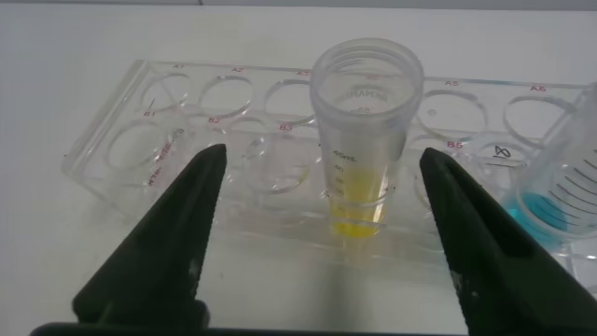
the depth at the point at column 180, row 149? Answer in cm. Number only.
23.2
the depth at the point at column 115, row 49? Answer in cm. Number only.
31.1
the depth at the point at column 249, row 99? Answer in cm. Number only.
25.3
